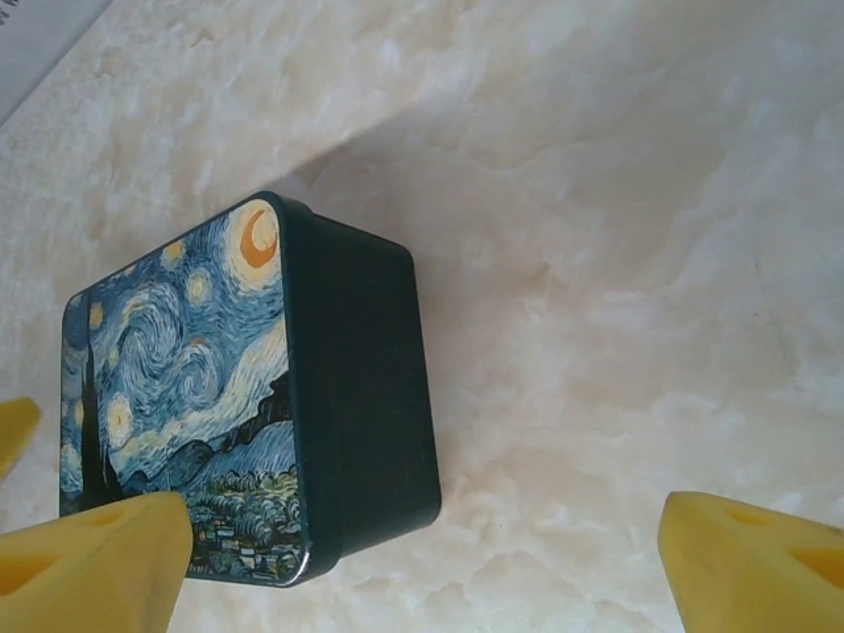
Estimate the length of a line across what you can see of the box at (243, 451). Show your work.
True size ~ 12.9 cm
Edges: (216, 216), (259, 583)
Apparent size = sqrt((259 - 216)**2 + (583 - 216)**2) = 370 px
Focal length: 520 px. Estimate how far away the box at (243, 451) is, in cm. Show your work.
Distance = focal length * true size / apparent size = 520 * 12.9 / 370 = 18.1 cm
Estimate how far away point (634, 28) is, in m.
0.186
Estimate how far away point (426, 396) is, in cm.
22.1
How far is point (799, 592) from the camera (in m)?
0.061
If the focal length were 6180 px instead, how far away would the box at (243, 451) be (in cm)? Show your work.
Distance = focal length * true size / apparent size = 6180 * 12.9 / 370 = 215.5 cm
